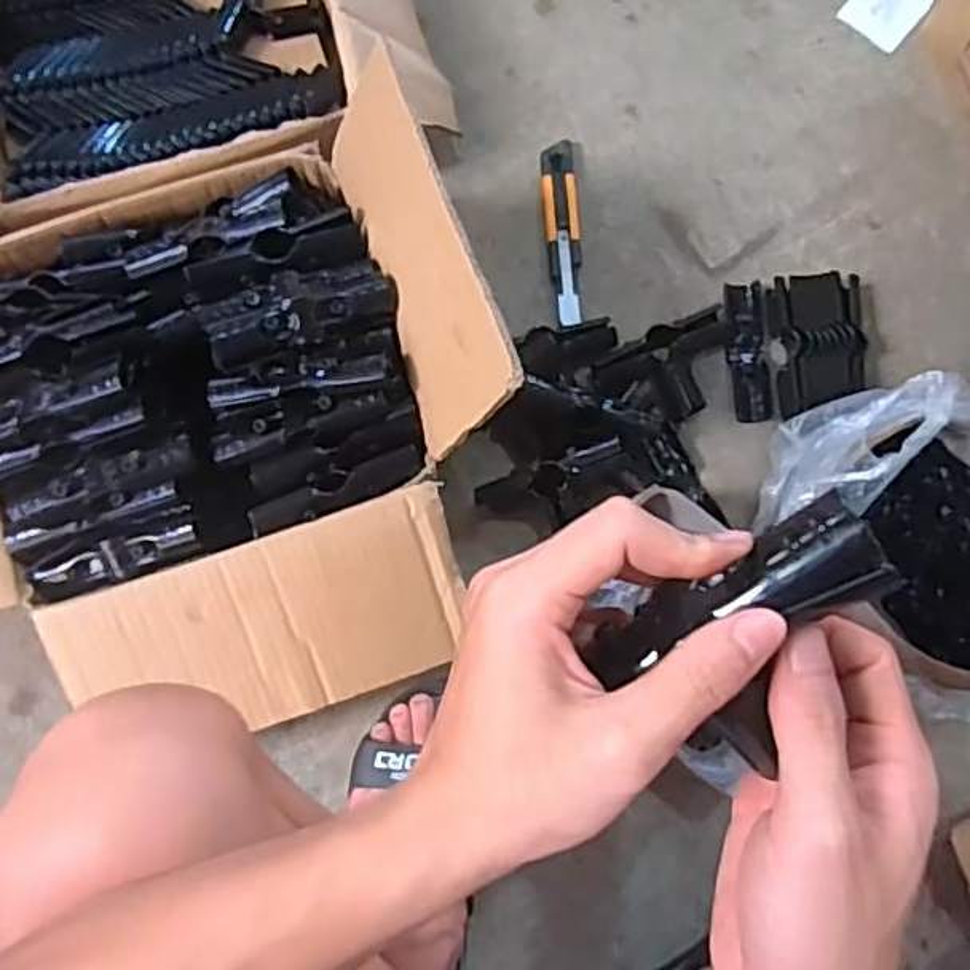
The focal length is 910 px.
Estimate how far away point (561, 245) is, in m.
0.84
